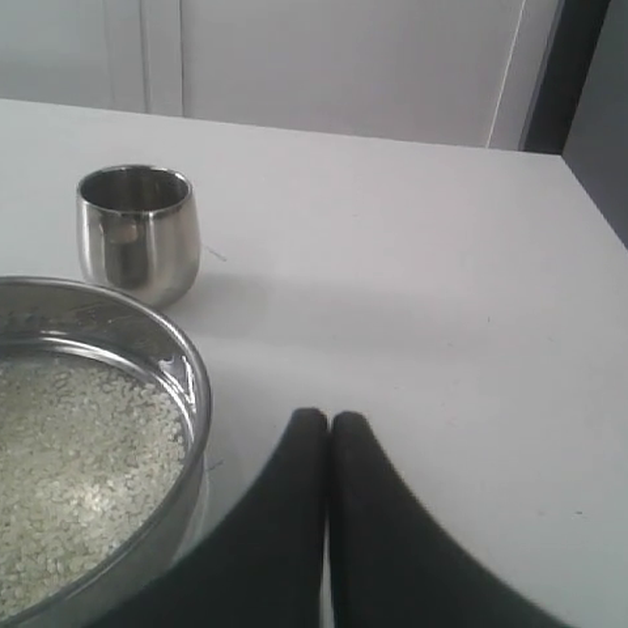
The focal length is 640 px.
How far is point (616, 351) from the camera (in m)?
0.444
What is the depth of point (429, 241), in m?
0.552
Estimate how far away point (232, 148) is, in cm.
68.1
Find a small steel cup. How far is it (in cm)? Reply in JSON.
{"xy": [161, 251], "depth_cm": 39.4}
